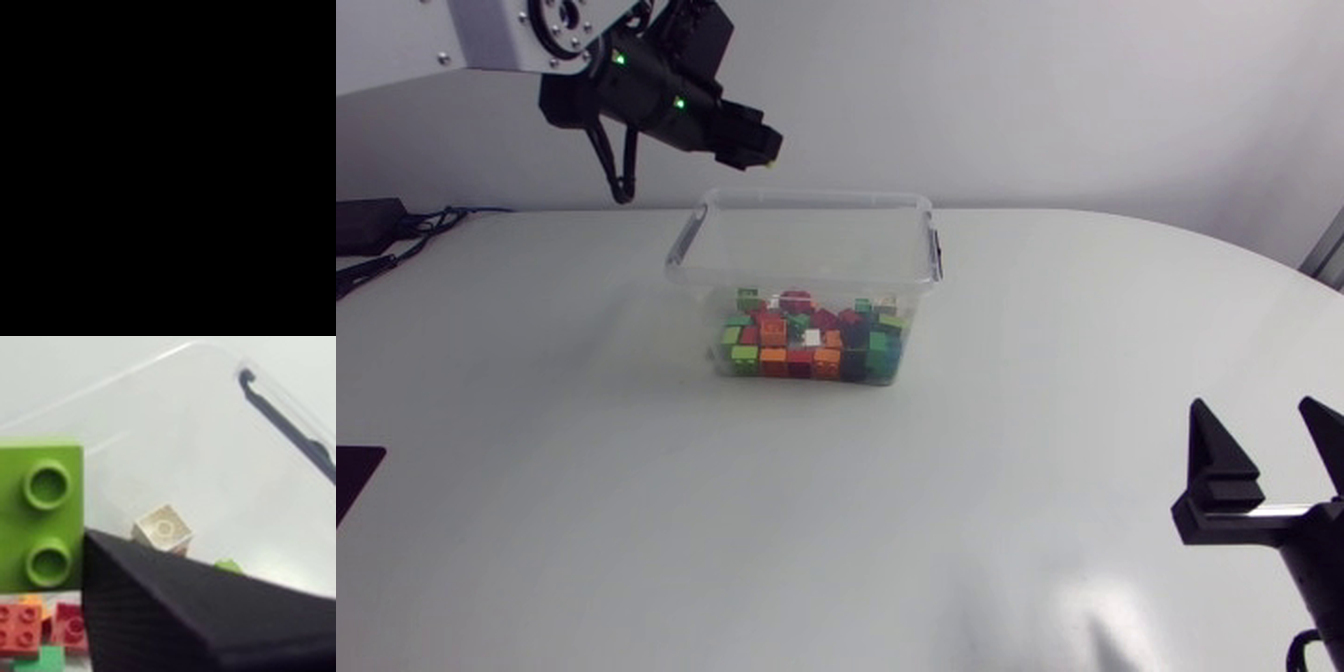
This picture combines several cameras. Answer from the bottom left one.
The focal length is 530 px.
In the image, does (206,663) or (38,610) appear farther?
(38,610)

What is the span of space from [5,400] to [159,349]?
0.587ft

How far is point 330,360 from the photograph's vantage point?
0.593 meters

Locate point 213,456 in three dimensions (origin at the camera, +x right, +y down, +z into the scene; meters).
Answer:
(0.030, -0.030, 0.346)

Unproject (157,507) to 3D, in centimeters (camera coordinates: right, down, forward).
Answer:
(-0.7, 0.3, 38.4)

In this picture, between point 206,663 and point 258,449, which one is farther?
point 258,449

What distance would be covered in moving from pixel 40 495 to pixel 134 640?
1.60 inches

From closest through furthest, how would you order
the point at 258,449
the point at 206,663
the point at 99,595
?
the point at 206,663
the point at 99,595
the point at 258,449

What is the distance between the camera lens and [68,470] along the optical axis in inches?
4.09

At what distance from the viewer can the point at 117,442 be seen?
0.990 ft

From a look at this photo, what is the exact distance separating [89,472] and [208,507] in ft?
0.354

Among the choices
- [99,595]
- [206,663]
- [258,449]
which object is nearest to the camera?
[206,663]

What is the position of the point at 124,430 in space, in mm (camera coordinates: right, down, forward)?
(-24, -42, 299)

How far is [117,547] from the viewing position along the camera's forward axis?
0.095 metres

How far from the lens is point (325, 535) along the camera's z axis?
306 millimetres

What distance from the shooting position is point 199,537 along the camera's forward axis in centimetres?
39.5

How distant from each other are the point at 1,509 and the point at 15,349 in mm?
468

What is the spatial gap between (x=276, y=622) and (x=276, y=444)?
25.5 cm

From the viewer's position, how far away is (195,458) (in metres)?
0.356

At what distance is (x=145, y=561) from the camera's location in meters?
0.087

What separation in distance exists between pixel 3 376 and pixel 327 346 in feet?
1.261

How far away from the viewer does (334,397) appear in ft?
1.824

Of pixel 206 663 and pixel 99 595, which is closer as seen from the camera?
pixel 206 663
